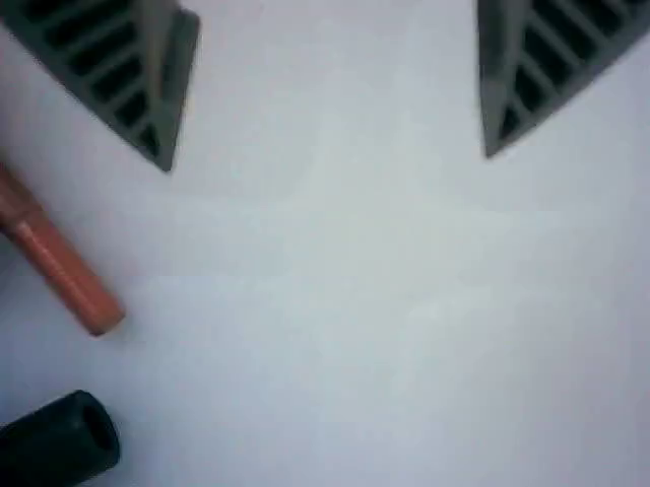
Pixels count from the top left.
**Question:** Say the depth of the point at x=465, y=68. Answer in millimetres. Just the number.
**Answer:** 220

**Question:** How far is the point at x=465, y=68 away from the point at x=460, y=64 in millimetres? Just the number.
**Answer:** 3

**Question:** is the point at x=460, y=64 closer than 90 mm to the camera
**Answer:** no

